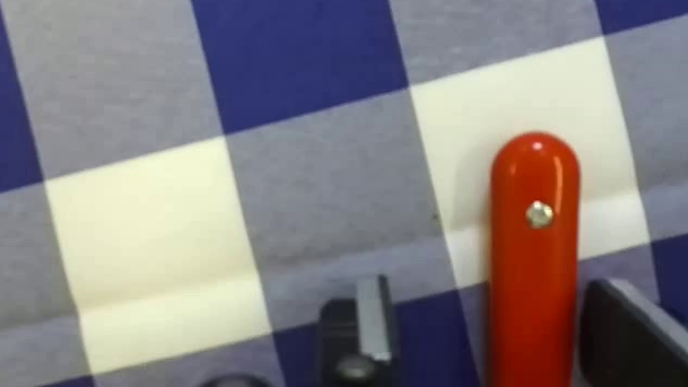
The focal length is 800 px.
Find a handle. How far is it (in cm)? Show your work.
Position in the image: (536, 174)
Edges: (489, 316), (574, 319)
Size in pixels = √((574 − 489)² + (319 − 316)²) = 85 px
Physical size ≈ 1.7 cm
Depth = focal length × physical size ÷ size in pixels = 800 × 1.7 ÷ 85 = 16.0 cm
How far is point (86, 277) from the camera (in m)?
0.17
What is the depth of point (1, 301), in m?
0.18
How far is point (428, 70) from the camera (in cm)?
16.6
